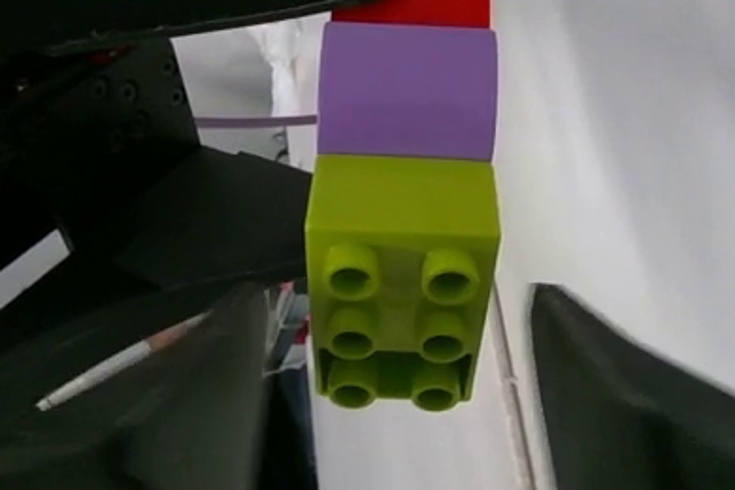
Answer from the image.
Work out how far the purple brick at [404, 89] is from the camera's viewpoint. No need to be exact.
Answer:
Looks like 13 centimetres.
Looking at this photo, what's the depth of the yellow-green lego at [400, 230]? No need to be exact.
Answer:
12 centimetres from the camera.
